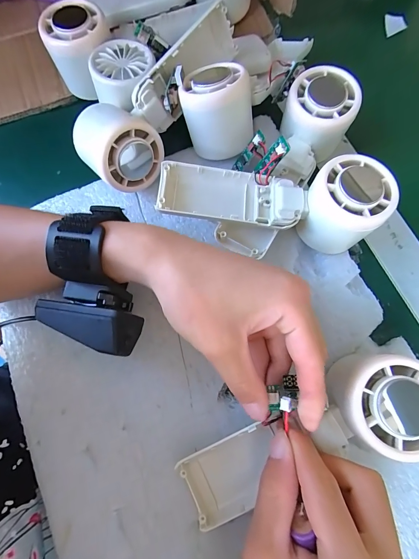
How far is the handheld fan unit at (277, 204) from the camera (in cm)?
22.8
